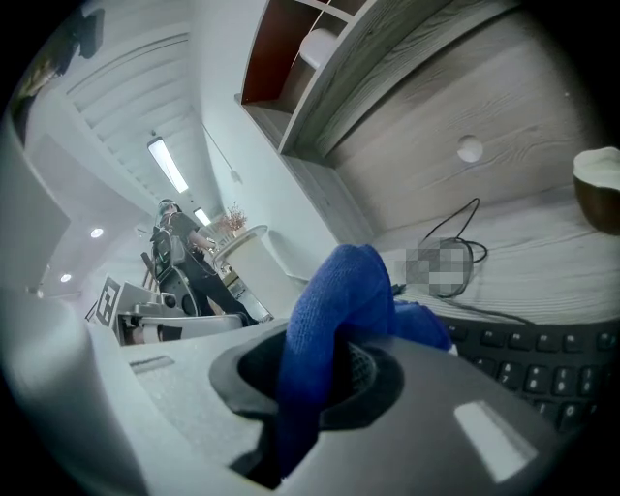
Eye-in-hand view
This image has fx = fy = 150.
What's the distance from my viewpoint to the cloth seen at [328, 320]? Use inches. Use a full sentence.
The cloth seen at [328, 320] sits 2.9 in from the camera.
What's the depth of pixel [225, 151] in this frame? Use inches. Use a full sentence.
Pixel [225, 151] lies at roughly 44.2 in from the camera.
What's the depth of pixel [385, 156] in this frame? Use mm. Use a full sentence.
Along the camera's viewing axis, pixel [385, 156] is 282 mm out.
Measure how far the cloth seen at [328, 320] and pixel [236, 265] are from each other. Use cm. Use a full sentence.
The vector from the cloth seen at [328, 320] to pixel [236, 265] has a length of 100.6 cm.
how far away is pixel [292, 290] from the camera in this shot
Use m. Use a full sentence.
The z-distance from the camera to pixel [292, 290] is 1.108 m.
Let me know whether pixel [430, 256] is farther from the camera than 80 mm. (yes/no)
yes
